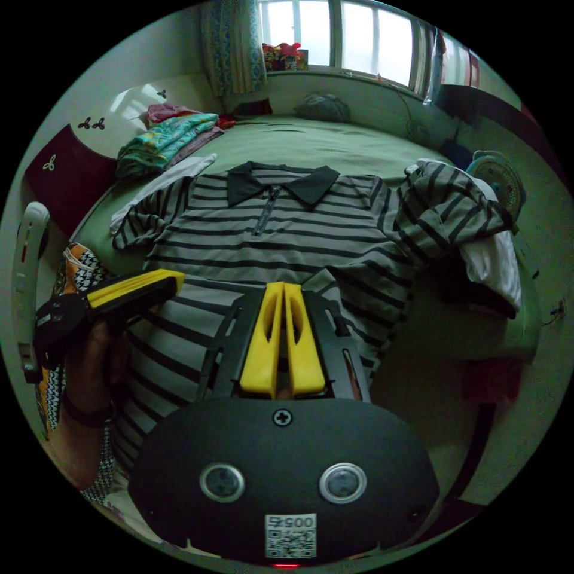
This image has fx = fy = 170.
What depth would a depth sensor at the camera report for pixel (x=378, y=179)? A rough figure will do. 31 centimeters
What depth would a depth sensor at the camera report for pixel (x=381, y=248)? A rough figure will do. 22 centimeters
What depth would a depth sensor at the camera report for pixel (x=402, y=289)? A rough figure will do. 20 centimeters
What depth would a depth sensor at the camera report for pixel (x=417, y=308)? A rough figure will do. 21 centimeters
What depth would a depth sensor at the camera report for pixel (x=188, y=237)? A rough figure will do. 30 centimeters
What depth would a depth sensor at the camera report for pixel (x=435, y=337)? A rough figure will do. 20 centimeters
